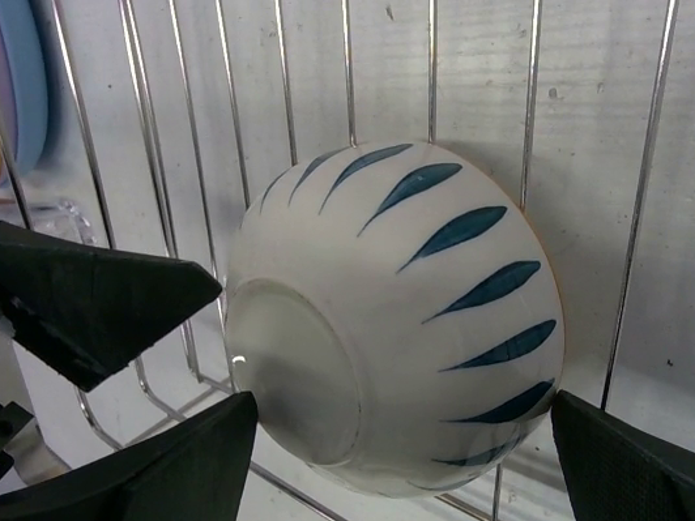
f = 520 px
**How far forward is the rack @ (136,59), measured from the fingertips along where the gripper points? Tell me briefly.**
Around 196 millimetres to go.

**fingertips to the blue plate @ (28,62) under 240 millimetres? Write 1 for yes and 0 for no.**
0

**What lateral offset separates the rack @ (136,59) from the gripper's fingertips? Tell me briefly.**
Something like 141 millimetres left.

